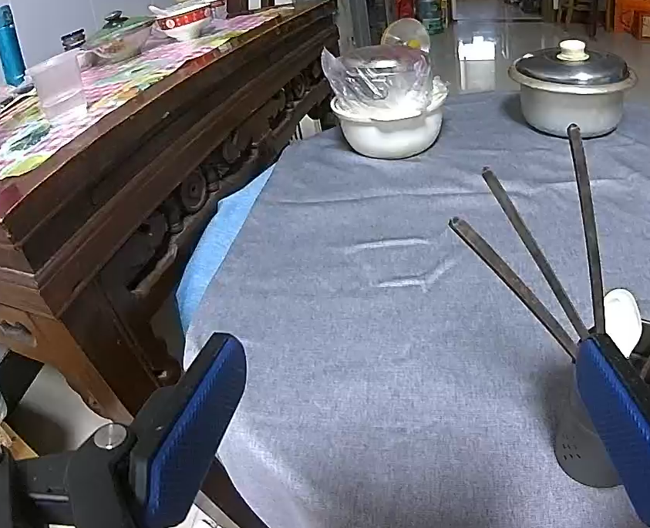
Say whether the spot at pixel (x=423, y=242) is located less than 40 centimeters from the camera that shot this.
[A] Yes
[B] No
B
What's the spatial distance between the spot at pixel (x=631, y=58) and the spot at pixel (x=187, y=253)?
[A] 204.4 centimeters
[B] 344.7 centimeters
B
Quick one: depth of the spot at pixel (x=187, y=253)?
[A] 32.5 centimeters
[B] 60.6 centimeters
B
